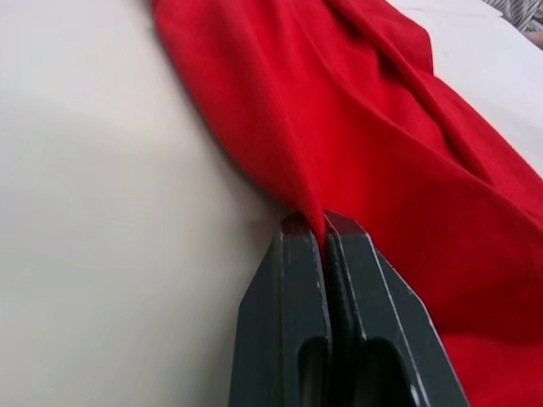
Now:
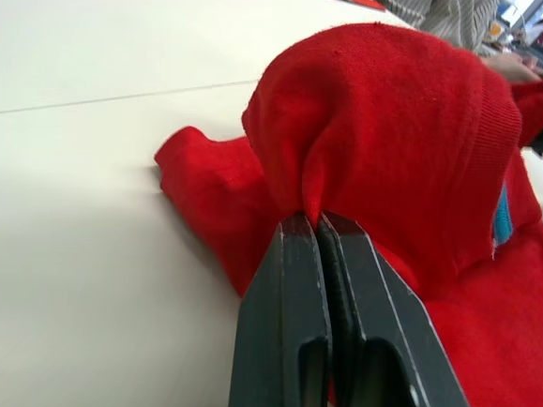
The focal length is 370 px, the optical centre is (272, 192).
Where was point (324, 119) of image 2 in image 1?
moved
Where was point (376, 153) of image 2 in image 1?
moved
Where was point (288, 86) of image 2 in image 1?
moved
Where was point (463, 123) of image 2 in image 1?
moved
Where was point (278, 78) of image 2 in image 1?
moved
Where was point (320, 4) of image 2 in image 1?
out of view
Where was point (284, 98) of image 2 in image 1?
moved
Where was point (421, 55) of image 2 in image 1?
moved
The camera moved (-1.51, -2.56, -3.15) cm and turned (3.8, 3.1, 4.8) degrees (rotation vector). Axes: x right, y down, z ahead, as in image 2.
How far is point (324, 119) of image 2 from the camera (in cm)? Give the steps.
Same point in image 1: it moved, so can't triangulate
Estimated depth ≈ 9.6 cm
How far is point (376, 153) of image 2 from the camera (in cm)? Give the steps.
Same point in image 1: it moved, so can't triangulate
Estimated depth ≈ 9.5 cm
